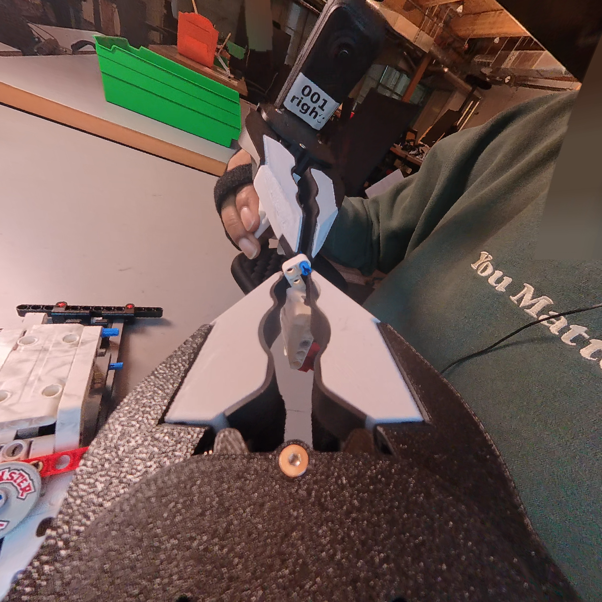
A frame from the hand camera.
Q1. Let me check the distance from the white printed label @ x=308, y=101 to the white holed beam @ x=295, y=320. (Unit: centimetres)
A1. Around 19.1 cm, point to point.

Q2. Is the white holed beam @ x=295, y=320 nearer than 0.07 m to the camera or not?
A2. No

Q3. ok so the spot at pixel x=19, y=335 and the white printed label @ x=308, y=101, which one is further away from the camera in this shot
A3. The white printed label @ x=308, y=101 sits farther back.

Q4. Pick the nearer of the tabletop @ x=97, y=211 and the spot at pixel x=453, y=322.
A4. The spot at pixel x=453, y=322 is the nearer one.

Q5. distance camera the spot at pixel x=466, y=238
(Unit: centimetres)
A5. Its depth is about 24.9 cm.

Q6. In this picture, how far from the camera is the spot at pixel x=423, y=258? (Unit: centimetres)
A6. Roughly 27.9 cm from the viewpoint.

